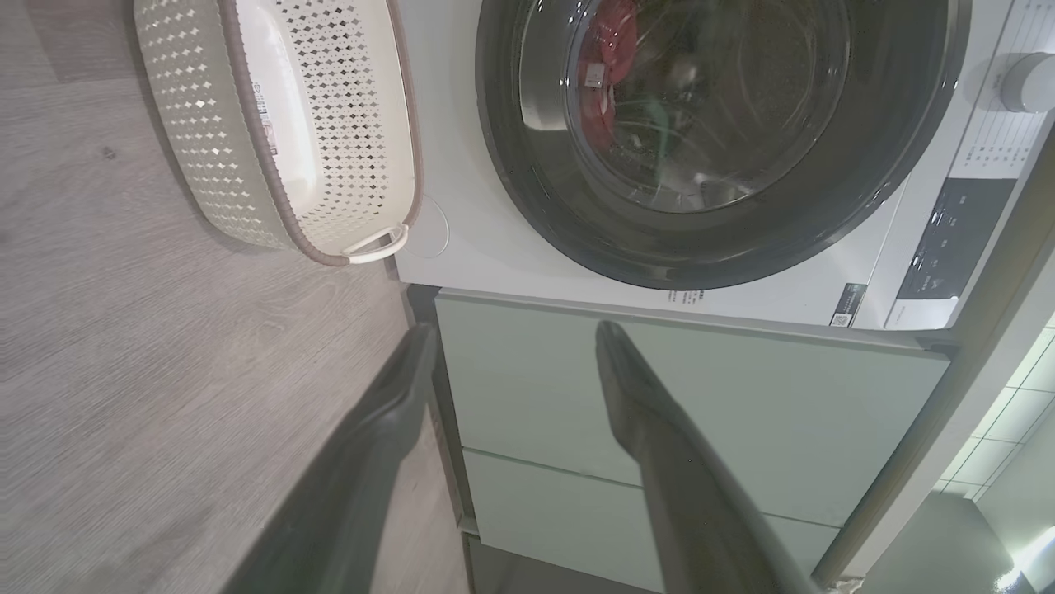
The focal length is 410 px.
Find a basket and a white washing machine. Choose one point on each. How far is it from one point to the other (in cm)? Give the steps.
Basket: pixel (280, 83), depth ≈ 49.9 cm
White washing machine: pixel (752, 162), depth ≈ 51.8 cm
Gap in the image plane ≈ 60.9 cm
Depth gap = 51.8 - 49.9 = 1.9 cm
Distance = sqrt(gap in the image plane^2 + depth gap^2) = sqrt(60.9^2 + 1.9^2) = 60.9 cm
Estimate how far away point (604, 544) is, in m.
1.036
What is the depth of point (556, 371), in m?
0.772
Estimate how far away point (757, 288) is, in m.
0.566
